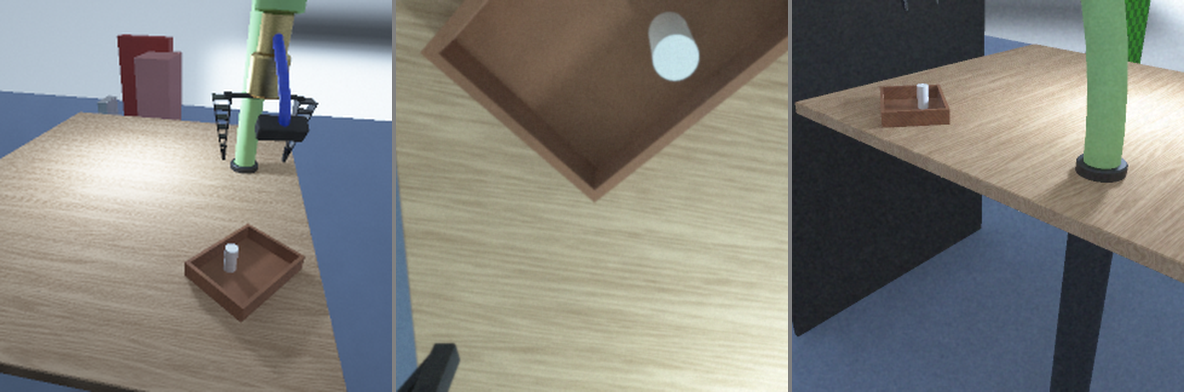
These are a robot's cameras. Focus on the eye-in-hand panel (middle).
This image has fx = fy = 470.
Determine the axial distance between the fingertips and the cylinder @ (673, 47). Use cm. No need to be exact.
Something like 17 cm.
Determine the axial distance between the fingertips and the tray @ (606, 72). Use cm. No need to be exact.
Something like 23 cm.
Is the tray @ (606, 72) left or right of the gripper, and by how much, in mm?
My estimate is 21 mm to the left.
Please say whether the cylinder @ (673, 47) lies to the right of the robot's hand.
Yes.
